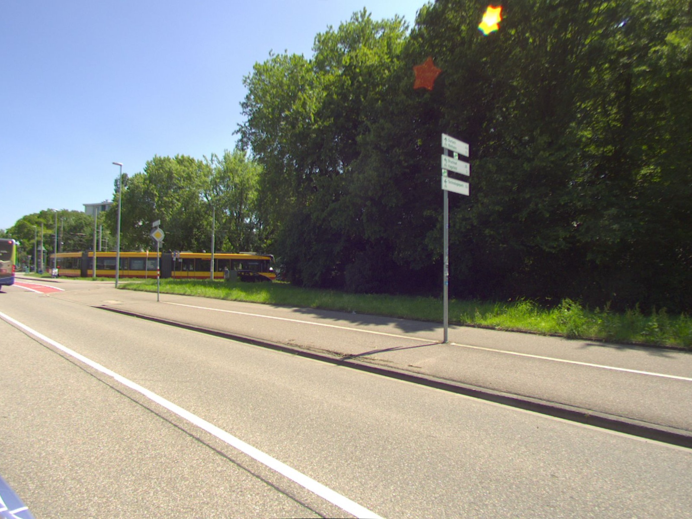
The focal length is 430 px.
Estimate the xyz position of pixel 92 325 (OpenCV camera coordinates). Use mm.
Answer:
(-6885, 1752, 11401)

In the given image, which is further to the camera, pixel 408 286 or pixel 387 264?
pixel 408 286

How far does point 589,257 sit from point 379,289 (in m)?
11.4

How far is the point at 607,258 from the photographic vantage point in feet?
47.0

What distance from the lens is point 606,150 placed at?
1833 centimetres

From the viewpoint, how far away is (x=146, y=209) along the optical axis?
2441 inches

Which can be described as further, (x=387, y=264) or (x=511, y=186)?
(x=387, y=264)

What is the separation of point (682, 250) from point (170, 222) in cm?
6179

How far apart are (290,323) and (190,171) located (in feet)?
203

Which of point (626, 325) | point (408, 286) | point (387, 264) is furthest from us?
point (408, 286)

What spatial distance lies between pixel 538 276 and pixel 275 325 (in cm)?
1290

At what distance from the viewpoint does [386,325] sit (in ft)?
35.1

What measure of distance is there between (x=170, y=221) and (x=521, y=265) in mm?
54119

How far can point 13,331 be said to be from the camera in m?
9.80

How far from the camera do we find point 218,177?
67085 millimetres

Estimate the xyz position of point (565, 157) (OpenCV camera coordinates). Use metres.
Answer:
(6.85, -3.09, 13.82)

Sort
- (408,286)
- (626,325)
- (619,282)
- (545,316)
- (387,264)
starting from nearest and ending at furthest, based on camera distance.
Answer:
1. (626,325)
2. (545,316)
3. (619,282)
4. (387,264)
5. (408,286)

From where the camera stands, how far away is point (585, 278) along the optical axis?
16119 millimetres

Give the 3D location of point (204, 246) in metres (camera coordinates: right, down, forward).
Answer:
(-21.37, -1.84, 64.08)

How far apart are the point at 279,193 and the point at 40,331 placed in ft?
91.2

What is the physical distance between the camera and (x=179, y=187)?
214 ft

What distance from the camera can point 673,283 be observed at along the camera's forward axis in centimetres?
1442

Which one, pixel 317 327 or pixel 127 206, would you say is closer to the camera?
pixel 317 327
